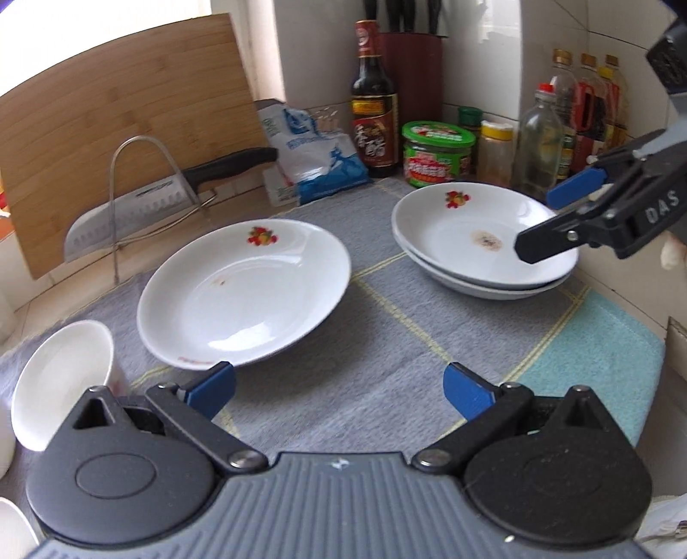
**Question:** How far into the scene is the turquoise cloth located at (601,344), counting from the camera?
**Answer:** About 204 mm from the camera.

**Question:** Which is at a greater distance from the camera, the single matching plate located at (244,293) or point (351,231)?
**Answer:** That would be point (351,231).

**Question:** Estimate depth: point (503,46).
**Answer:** 322 mm from the camera.

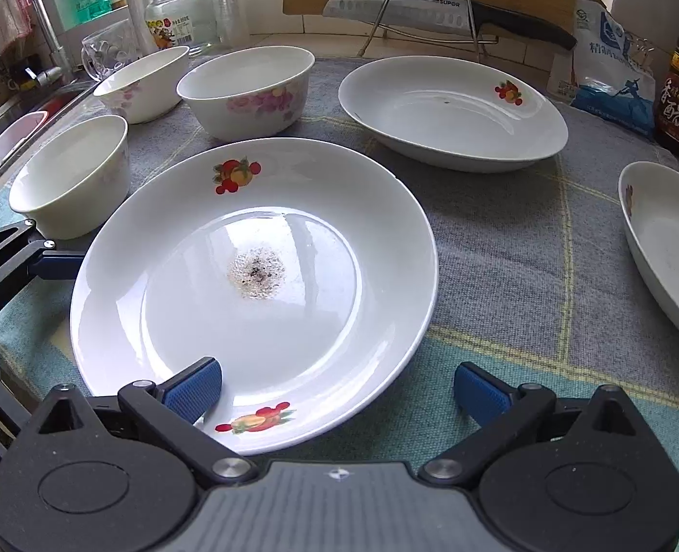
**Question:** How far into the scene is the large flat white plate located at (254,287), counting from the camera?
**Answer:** About 178 mm from the camera.

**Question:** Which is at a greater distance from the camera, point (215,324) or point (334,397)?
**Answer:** That would be point (215,324).

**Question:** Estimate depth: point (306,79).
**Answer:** 241 mm from the camera.

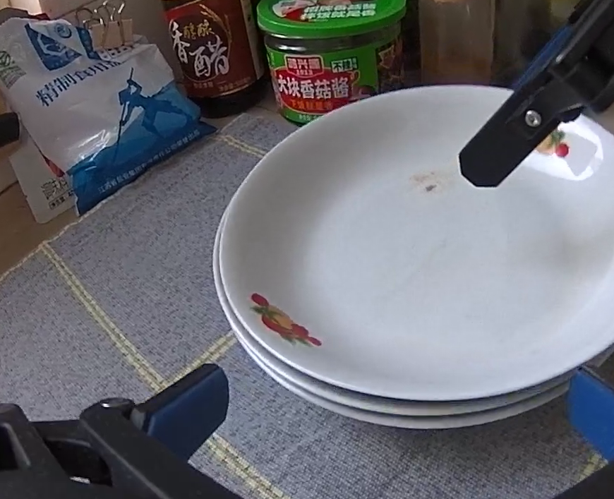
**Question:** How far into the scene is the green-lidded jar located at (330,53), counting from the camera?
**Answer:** About 315 mm from the camera.

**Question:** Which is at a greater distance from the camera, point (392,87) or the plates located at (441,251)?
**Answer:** That would be point (392,87).

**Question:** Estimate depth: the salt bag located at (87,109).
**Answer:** 324 mm from the camera.

